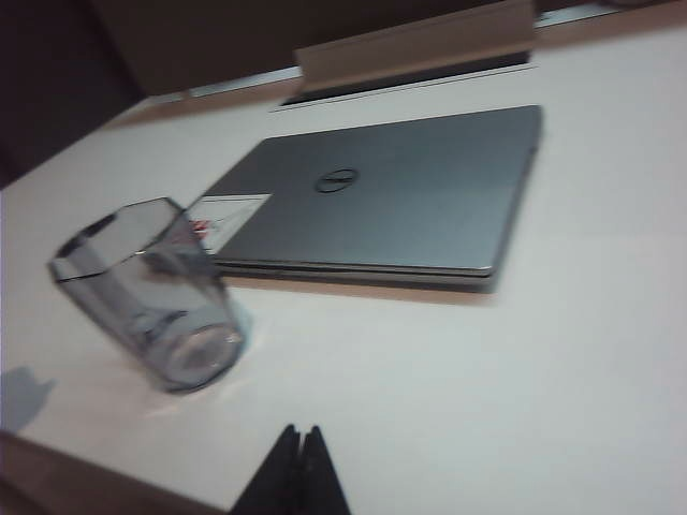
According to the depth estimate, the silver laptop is 371 mm from the camera.
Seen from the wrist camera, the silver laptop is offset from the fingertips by 45 mm right.
